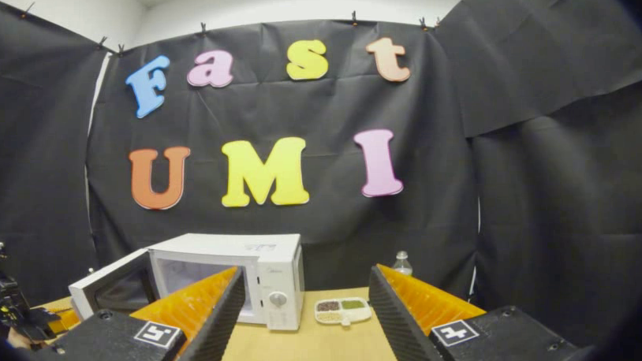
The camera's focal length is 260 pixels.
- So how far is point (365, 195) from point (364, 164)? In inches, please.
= 5.5
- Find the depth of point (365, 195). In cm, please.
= 96.7
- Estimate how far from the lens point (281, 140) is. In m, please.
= 0.986
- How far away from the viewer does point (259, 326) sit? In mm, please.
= 572
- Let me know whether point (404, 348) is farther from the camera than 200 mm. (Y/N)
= N.
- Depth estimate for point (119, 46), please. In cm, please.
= 87.3
